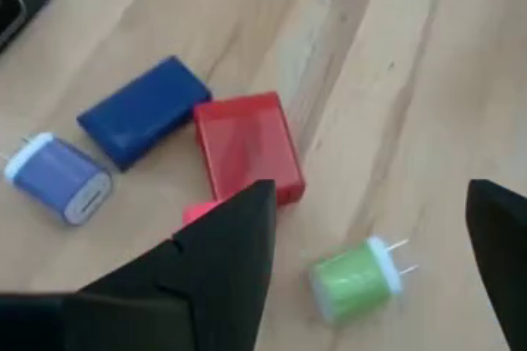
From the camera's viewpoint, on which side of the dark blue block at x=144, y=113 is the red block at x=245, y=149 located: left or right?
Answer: right
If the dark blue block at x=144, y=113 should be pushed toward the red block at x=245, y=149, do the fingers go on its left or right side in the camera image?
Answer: left
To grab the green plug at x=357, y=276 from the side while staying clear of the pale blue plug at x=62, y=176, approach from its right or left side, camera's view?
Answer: right
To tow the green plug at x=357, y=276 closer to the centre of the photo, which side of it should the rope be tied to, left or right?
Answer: left
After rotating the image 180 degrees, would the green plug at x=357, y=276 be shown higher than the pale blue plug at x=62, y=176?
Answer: yes
